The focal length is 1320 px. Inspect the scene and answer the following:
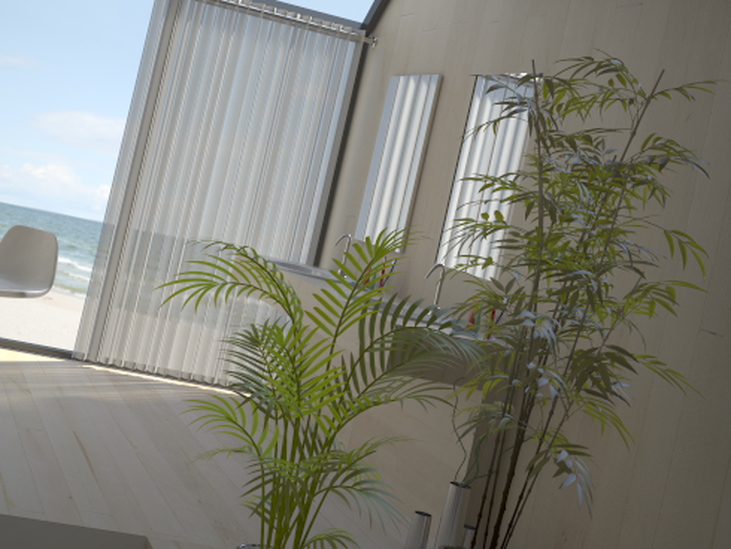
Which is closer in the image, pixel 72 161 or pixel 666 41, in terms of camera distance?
pixel 666 41

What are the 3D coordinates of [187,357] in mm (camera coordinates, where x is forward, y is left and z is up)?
(7183, 968, -447)

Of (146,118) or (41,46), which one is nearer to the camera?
(146,118)

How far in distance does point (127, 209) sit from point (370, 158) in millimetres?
1320

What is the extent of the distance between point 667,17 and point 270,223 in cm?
317

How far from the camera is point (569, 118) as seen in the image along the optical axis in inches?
199

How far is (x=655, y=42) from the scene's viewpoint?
4568 mm

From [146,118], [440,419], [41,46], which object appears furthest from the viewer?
[41,46]

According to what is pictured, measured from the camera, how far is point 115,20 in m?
16.8

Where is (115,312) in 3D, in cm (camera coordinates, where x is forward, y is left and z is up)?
(700, 133, -20)

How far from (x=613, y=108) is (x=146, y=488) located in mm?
2155

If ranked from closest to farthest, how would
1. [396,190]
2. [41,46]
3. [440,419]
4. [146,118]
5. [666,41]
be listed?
[666,41] → [440,419] → [396,190] → [146,118] → [41,46]

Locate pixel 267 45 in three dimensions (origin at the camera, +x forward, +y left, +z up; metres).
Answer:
(7.12, 0.53, 1.25)

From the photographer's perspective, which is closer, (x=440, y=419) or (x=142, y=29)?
(x=440, y=419)

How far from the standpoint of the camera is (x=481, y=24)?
597cm

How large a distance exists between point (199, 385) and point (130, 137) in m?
1.41

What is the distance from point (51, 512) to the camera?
4.22m

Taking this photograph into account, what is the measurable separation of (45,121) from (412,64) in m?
11.0

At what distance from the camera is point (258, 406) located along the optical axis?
10.7ft

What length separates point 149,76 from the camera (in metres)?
6.89

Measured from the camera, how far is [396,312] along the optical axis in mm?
3656

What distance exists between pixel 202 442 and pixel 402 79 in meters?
2.13

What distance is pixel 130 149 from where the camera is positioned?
6.89 m
